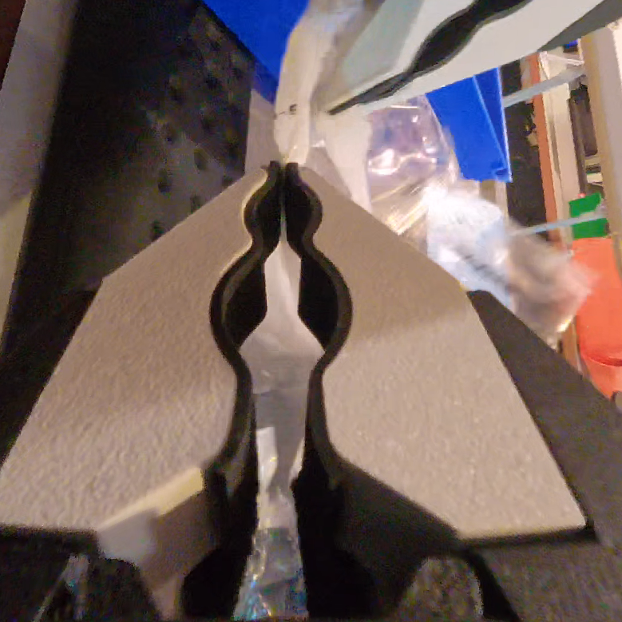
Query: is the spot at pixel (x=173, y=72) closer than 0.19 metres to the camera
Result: no
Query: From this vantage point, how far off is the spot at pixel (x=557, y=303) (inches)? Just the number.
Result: 10.4
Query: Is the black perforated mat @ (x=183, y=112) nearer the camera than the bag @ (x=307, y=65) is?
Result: no
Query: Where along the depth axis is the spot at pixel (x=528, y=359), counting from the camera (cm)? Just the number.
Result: 8.6
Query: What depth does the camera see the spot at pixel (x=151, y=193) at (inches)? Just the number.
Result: 9.3
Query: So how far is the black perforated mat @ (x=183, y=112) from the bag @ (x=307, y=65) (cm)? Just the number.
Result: 10.3
